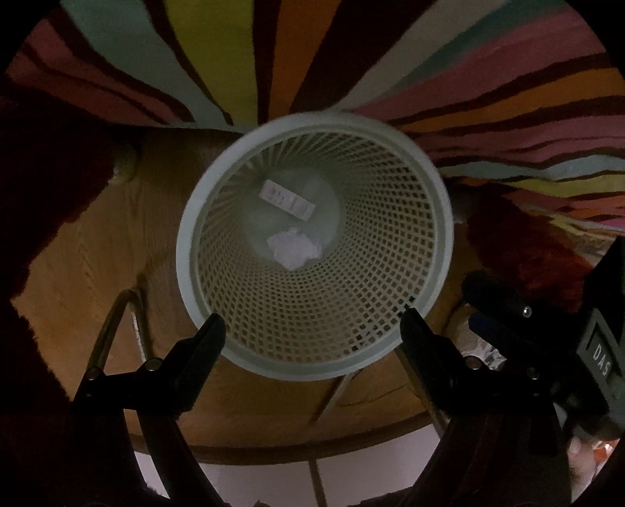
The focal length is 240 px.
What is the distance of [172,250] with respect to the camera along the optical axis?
1.192 ft

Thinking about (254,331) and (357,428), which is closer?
(254,331)

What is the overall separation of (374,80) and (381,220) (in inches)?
8.91

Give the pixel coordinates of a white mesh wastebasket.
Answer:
(188, 250)

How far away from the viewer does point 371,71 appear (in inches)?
3.13

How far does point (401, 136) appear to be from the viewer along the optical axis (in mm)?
161

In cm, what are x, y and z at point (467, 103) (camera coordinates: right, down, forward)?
(7.6, -7.3, 8.1)

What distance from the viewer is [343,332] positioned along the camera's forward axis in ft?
0.884

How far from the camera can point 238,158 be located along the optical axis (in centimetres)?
14.2

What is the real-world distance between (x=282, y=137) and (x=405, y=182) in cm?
12.7

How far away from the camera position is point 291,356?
234 mm

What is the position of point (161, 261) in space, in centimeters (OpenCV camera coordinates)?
(-26.5, 1.4, 36.5)

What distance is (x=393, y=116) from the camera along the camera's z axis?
0.131 metres

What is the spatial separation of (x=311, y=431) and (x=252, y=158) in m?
0.820

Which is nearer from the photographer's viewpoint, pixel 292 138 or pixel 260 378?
pixel 292 138

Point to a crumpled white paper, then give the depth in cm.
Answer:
[293,248], 37.1 cm

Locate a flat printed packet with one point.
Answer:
(287, 199)

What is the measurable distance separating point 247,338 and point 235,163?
6.21 inches

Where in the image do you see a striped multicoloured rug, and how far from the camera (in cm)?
[274, 59], 7.8 cm

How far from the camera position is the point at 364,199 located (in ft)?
1.037

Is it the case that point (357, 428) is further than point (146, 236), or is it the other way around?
point (357, 428)
